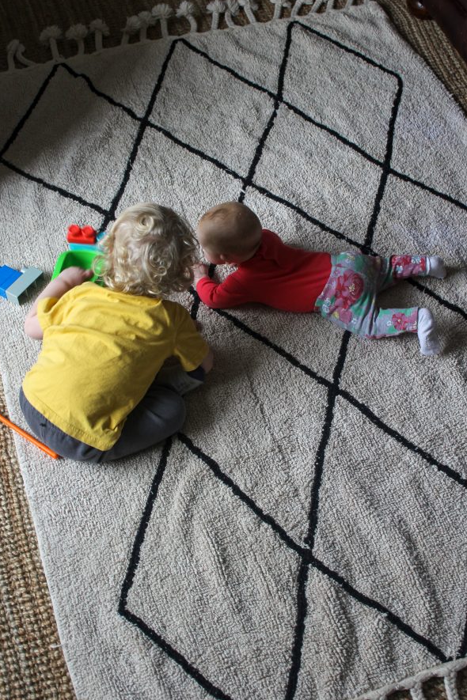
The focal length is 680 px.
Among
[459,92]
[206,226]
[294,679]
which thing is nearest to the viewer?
[294,679]

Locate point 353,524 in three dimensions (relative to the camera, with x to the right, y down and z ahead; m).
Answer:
(0.19, 0.27, 1.05)

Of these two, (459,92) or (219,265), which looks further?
(459,92)

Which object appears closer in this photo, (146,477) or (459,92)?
(146,477)

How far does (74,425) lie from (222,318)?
1.19 ft

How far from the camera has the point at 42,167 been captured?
142 cm

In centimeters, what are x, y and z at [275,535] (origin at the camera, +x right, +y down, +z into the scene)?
(6, 28, 104)

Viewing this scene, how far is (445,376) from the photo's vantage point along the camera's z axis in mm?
1182

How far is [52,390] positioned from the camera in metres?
1.02

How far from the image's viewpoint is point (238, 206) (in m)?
1.13

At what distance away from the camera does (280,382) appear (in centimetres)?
118

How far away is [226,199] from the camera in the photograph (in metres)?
1.37

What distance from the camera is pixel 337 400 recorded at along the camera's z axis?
1163 mm

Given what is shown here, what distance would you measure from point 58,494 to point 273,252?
54 cm

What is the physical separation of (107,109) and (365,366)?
2.69ft

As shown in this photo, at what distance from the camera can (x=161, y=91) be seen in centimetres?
153

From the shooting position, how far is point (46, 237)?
1.32m

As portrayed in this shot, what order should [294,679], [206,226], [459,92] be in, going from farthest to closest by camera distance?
[459,92] > [206,226] > [294,679]

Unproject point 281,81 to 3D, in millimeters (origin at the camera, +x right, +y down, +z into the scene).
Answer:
(110, -618, 1553)

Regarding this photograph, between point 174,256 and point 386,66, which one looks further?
point 386,66

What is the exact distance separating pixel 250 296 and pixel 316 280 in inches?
4.8

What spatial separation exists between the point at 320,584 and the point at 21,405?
54cm

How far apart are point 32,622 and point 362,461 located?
0.56m
